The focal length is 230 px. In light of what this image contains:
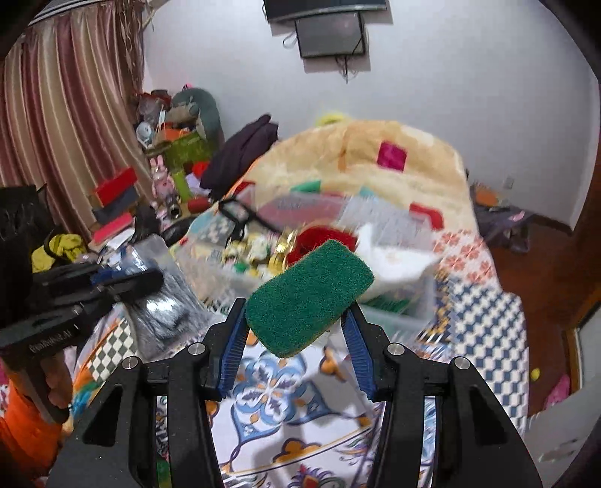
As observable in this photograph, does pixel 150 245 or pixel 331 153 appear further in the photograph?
pixel 331 153

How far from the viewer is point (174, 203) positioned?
38.82 inches

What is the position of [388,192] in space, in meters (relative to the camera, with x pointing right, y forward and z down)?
(0.230, 0.519, -0.139)

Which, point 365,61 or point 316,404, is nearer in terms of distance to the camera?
point 316,404

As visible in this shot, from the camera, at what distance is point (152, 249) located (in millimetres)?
157

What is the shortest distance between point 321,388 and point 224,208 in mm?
233

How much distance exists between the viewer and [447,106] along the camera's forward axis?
960 mm

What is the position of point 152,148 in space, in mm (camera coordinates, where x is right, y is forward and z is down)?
(-1064, 1394, -762)

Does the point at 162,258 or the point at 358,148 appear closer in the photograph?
the point at 162,258

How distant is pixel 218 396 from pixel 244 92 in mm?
1802

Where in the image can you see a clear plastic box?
(398,315)

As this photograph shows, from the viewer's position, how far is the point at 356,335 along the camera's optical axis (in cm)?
8.9

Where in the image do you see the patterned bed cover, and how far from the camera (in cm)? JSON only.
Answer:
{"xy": [286, 394], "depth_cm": 18.4}

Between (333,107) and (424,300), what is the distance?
1461 mm

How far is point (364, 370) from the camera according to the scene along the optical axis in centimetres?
7.4

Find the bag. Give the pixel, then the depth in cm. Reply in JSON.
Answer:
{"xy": [165, 304], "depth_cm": 14.4}

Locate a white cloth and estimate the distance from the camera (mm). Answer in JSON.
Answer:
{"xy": [391, 255], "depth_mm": 206}

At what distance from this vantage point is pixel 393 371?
66 mm

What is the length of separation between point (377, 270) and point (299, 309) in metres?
0.117

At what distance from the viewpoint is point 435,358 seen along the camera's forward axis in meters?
0.189

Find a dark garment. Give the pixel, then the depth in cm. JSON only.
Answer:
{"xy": [240, 150], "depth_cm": 82.4}

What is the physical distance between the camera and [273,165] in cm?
74.0
